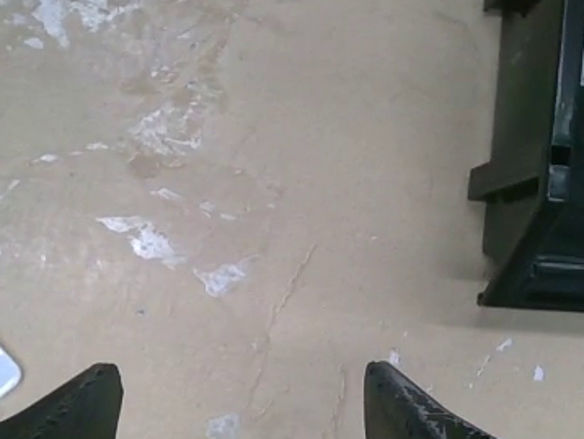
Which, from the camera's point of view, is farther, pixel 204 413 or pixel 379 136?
pixel 379 136

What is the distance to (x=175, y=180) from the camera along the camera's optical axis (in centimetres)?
29.2

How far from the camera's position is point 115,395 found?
0.138 m

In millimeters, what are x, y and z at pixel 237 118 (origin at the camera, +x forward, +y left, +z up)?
(298, 26, 46)

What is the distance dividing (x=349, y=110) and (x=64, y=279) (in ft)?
0.502

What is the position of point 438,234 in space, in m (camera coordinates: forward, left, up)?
(0.302, -0.069, -0.007)

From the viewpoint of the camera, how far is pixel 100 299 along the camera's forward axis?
28.4 cm

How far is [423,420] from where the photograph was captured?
0.103 m

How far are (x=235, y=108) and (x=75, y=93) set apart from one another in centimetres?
7.3

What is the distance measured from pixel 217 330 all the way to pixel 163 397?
0.128ft

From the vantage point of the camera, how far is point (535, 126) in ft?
0.821

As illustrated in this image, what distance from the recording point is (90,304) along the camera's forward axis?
11.14 inches

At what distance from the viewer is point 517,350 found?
300 mm

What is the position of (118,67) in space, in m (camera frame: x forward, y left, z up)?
(0.295, 0.080, 0.069)

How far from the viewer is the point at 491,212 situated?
0.292 metres

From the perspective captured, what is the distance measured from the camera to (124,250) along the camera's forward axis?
287 millimetres

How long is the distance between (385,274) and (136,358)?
0.121 metres

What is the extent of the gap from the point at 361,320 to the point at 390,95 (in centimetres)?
10.7
